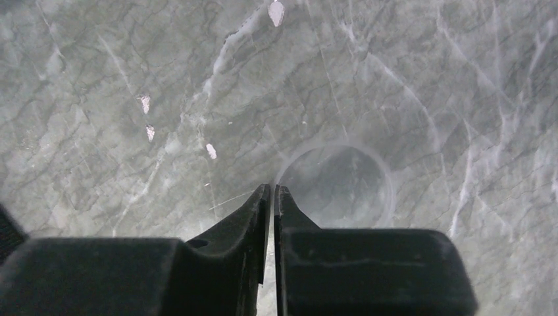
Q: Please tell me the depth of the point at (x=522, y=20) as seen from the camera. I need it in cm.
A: 14.5 cm.
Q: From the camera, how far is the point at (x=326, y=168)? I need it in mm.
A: 154 mm.
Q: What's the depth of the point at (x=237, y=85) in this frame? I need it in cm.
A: 14.2 cm.
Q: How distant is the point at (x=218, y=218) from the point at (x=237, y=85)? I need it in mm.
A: 72 mm.
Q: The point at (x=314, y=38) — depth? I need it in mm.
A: 140 mm.
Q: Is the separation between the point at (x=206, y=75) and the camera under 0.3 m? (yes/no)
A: Yes.
